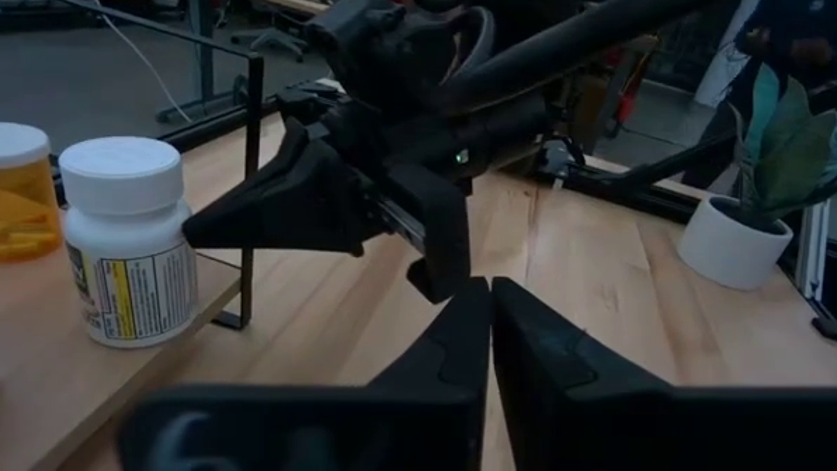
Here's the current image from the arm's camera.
Turning the image 90 degrees counterclockwise, in which half would the medicine bottle at (x=132, y=257) land, top or bottom? Answer in JSON. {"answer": "bottom"}
A stop to keep the white cap at (x=120, y=170) from being dragged toward the gripper should go on which side of the white cap at (x=120, y=170), left or right, in the camera's view? Answer in JSON. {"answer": "right"}
In a Cartesian frame with y pointing up over the image, would subtracting the y of the white cap at (x=120, y=170) from the y of the medicine bottle at (x=132, y=257) give a positive or negative number? Answer in JSON. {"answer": "negative"}
In a top-to-bottom list of what's in the photo, would the white cap at (x=120, y=170) be placed ahead of the medicine bottle at (x=132, y=257)? Answer in JSON. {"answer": "yes"}
